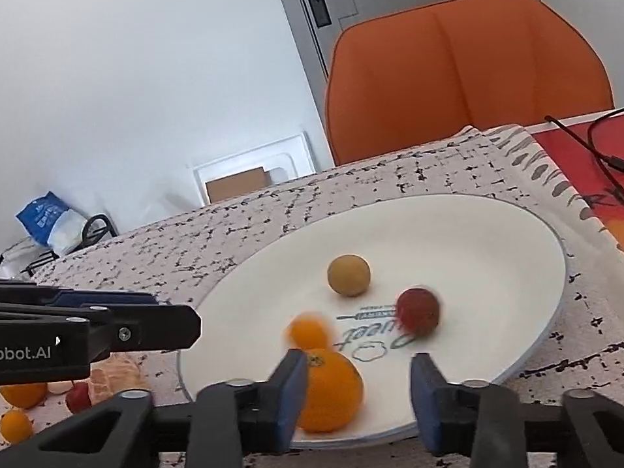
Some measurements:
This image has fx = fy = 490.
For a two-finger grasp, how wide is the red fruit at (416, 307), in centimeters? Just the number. 2.5
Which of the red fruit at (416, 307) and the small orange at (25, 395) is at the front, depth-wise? red fruit
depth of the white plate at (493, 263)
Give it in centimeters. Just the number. 26.9
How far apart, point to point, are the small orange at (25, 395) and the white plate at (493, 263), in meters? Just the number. 0.340
